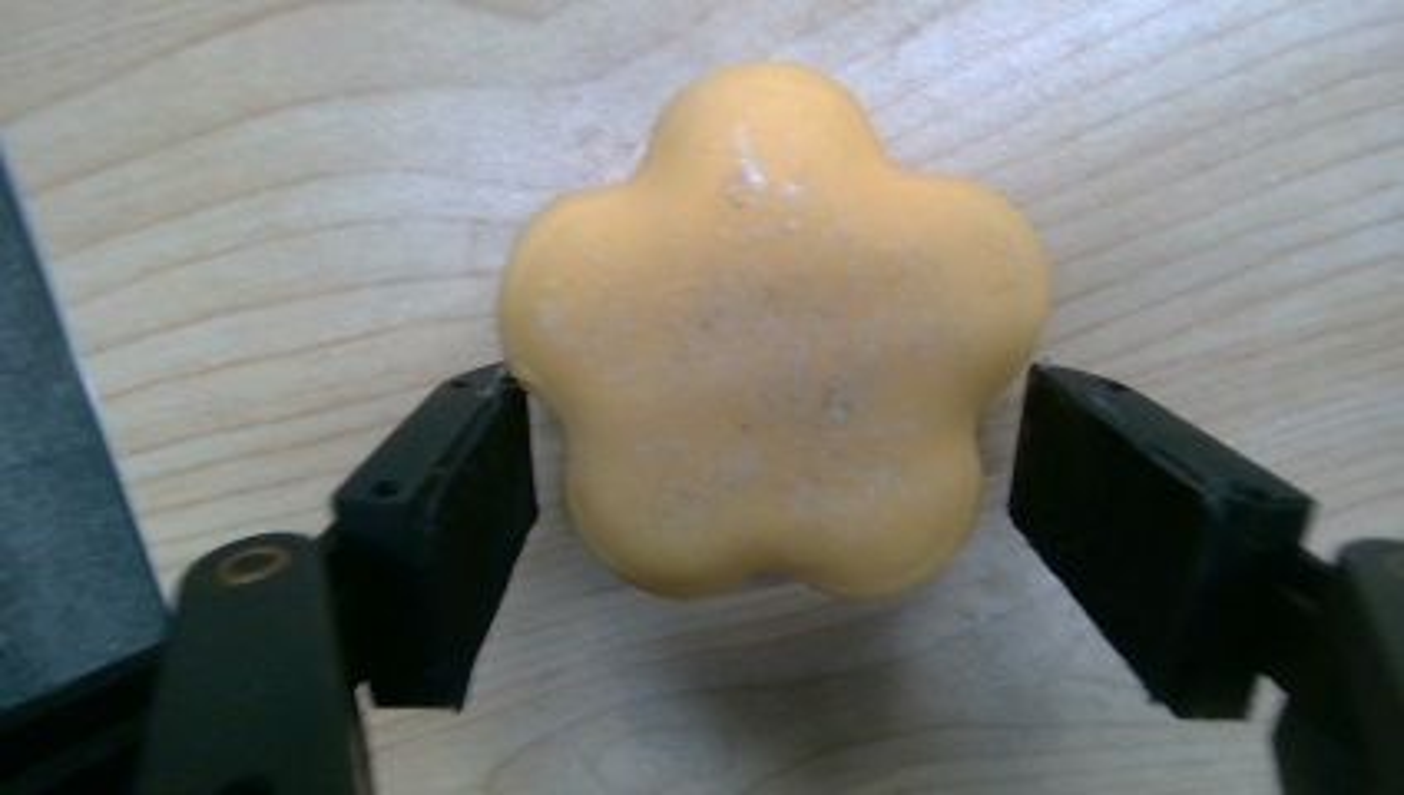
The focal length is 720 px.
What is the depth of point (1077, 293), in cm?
10.5
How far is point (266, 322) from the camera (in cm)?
11.7
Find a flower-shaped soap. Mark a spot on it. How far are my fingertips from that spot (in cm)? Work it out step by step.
Where the fingertips would meet: pixel (766, 410), depth ≈ 11.2 cm
Flower-shaped soap: pixel (773, 306), depth ≈ 7.1 cm
Ahead = object depth - fingertip depth = 7.1 - 11.2 = -4.1 cm
Right of the fingertips ≈ -0.3 cm
Down from the fingertips ≈ -1.1 cm
Straight-line distance = sqrt(ahead^2 + right^2 + down^2) = sqrt((-4.1)^2 + (-0.3)^2 + (-1.1)^2) = 4.3 cm
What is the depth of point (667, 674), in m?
0.119
